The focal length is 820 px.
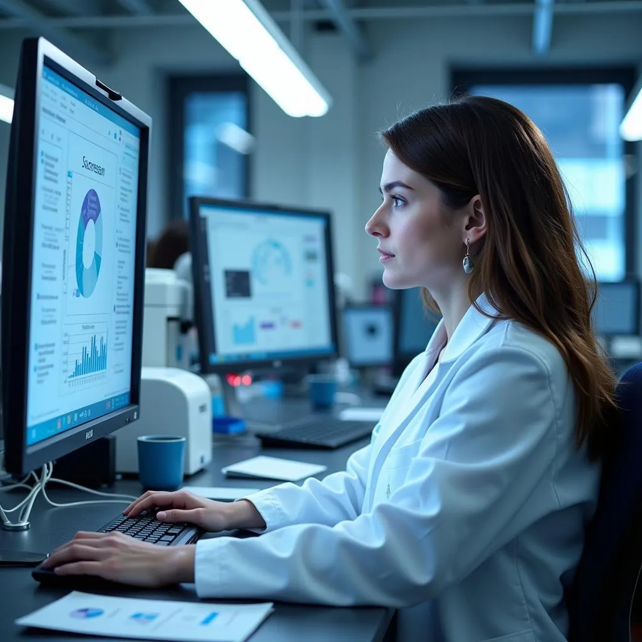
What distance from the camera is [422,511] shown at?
89cm

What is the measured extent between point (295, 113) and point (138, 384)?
297cm

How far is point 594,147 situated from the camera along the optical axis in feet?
19.1

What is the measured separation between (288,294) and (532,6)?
344 cm

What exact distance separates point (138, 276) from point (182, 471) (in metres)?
0.35

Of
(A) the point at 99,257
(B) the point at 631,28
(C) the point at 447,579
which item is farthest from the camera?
(B) the point at 631,28

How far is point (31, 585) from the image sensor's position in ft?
2.95

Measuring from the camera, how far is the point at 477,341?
41.0 inches

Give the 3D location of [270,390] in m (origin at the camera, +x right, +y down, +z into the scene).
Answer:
(-0.18, 0.24, 2.87)

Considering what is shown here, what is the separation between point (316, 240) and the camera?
2.29 metres

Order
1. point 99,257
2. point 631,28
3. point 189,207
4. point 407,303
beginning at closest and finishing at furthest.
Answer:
point 99,257 → point 189,207 → point 407,303 → point 631,28

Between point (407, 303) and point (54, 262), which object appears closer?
point (54, 262)

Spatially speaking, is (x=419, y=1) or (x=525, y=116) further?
(x=419, y=1)

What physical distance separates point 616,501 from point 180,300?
1.11 meters

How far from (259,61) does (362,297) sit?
302 cm

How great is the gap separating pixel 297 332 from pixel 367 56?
4067 millimetres

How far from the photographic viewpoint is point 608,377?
1.12 m

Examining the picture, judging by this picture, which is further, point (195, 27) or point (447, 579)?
point (195, 27)

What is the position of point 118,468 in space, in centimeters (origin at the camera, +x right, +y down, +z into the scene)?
(-36, 26, 147)

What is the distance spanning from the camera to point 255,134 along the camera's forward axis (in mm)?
5887

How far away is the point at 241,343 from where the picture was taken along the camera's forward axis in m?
1.97

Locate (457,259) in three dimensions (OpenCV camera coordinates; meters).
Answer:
(0.20, -0.09, 1.18)

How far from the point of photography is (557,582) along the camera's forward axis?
104 cm
